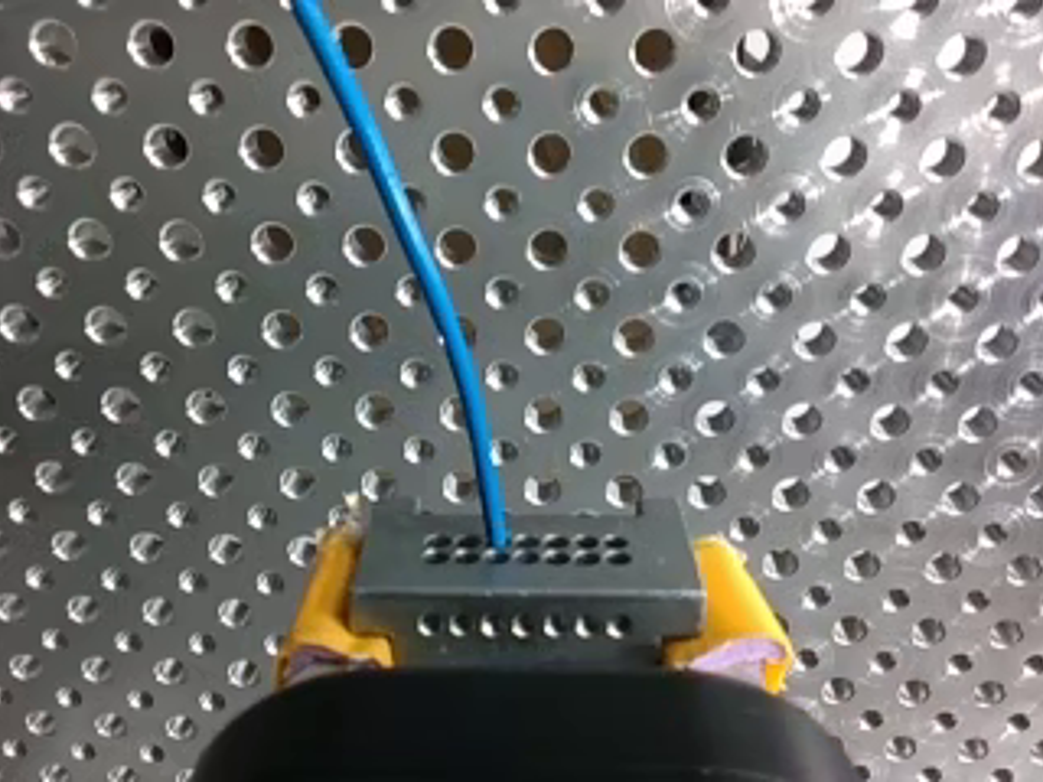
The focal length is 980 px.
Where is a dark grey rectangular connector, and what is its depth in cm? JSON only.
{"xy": [575, 597], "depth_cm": 11.2}
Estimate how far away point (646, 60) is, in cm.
19.7
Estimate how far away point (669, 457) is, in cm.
23.8
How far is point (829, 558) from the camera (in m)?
0.246
